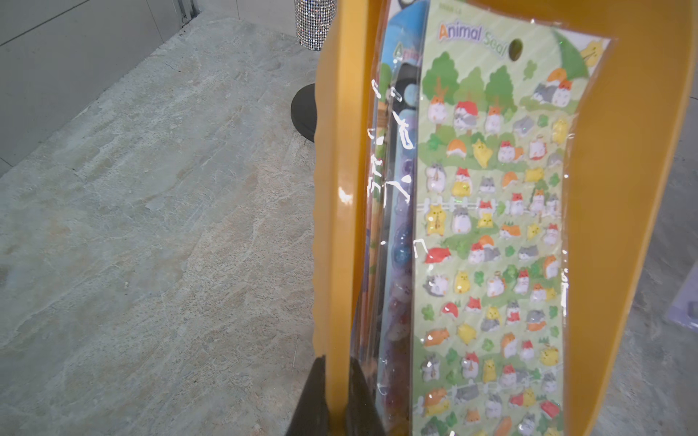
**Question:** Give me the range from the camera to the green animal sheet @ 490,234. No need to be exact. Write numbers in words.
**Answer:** Thirteen centimetres

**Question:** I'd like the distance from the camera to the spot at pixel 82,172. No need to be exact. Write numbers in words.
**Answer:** Twenty-five centimetres

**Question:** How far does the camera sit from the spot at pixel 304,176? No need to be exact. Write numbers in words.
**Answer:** Twenty-eight centimetres

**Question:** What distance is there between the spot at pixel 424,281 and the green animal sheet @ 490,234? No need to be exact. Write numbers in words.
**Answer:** Four centimetres

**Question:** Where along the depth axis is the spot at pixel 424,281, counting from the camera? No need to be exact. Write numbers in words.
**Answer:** Twelve centimetres

